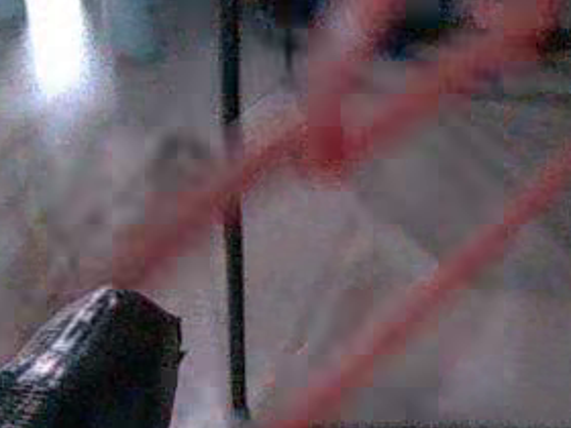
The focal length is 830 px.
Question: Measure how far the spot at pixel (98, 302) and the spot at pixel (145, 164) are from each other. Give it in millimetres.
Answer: ~1122 mm.

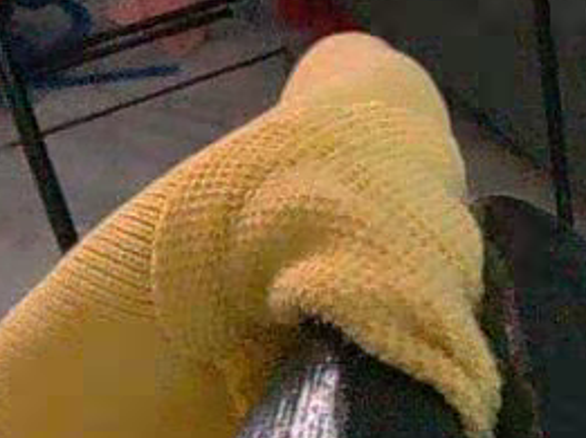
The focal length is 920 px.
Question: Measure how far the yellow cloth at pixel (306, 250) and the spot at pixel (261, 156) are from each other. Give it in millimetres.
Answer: ~12 mm.

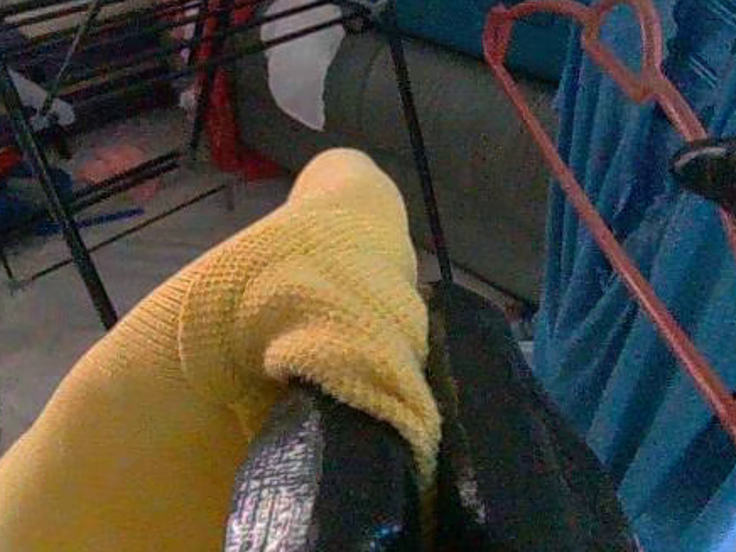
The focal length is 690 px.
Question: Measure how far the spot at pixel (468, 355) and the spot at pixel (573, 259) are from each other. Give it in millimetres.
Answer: ~638 mm.

